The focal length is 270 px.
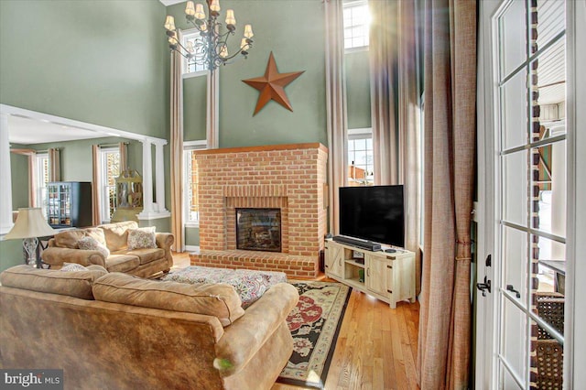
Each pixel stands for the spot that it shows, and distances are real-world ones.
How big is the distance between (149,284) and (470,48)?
2.10 m

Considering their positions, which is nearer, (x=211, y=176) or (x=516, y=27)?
(x=516, y=27)

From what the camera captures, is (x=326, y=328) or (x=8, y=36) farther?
(x=8, y=36)

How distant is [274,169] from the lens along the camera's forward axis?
4395mm

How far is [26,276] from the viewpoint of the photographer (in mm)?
1697

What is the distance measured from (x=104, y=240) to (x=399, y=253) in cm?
411

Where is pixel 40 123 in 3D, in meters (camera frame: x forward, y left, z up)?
(4.97, 4.56, 1.30)

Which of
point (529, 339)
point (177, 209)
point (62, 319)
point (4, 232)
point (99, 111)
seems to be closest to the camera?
point (529, 339)

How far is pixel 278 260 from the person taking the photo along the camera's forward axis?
162 inches

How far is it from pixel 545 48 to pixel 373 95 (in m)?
3.50

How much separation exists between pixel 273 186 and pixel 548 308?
3678 millimetres

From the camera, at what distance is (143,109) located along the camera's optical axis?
5.45m

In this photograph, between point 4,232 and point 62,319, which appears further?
point 4,232

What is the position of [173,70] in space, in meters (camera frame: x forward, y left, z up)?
(5.80, 2.53, 2.62)

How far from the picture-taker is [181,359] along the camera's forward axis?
1.31 metres

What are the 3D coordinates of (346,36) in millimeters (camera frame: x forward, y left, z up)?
(4863, -948, 2813)

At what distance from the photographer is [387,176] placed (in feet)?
13.7

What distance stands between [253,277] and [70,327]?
1.03 metres

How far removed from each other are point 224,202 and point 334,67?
297 centimetres

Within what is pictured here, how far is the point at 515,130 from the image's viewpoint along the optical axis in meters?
1.21

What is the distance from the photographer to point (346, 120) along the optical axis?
4645 mm

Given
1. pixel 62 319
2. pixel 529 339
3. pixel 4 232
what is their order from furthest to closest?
1. pixel 4 232
2. pixel 62 319
3. pixel 529 339

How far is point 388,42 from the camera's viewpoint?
4.21 metres
